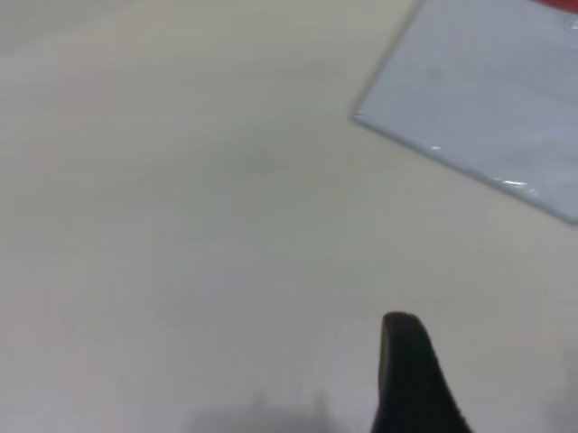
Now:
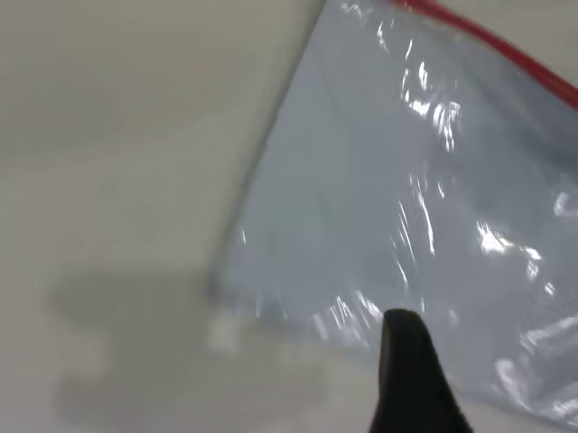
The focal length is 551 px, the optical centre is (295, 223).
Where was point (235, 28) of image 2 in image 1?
[400, 21]
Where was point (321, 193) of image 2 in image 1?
[439, 124]
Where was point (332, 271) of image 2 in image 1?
[436, 173]
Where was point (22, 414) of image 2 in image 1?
[232, 207]
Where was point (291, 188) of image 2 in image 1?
[418, 118]
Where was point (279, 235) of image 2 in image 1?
[404, 145]
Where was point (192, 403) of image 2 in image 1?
[329, 228]
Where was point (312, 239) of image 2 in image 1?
[426, 151]
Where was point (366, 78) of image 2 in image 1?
[484, 60]
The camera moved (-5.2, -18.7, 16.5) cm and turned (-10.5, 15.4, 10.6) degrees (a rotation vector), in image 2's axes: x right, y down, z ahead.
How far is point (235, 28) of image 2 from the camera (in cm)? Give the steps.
In image 1: (400, 21)
Lens distortion: small
Corrected for the turn = (400, 21) rotated by (10.5, -15.4, -10.6) degrees = (202, -105)
Shift in y = -105 - 28 = -133 px
Pixels from centre = -105 - 223 = -328 px
Depth = (focal length * move down - pixels from centre * move ahead) / shift = (551 * (-18.7) - (-328) * 16.5) / (-133) = (-10303.7 - (-5412)) / (-133) = -4891.7 / (-133) = 36.8 cm
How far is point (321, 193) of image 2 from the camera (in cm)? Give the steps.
In image 1: (439, 124)
Lens distortion: small
Corrected for the turn = (439, 124) rotated by (10.5, -15.4, -10.6) degrees = (261, 7)
Shift in y = 7 - 193 = -186 px
Pixels from centre = 7 - 223 = -216 px
Depth = (focal length * move down - pixels from centre * move ahead) / shift = (551 * (-18.7) - (-216) * 16.5) / (-186) = (-10303.7 - (-3564)) / (-186) = -6739.7 / (-186) = 36.2 cm
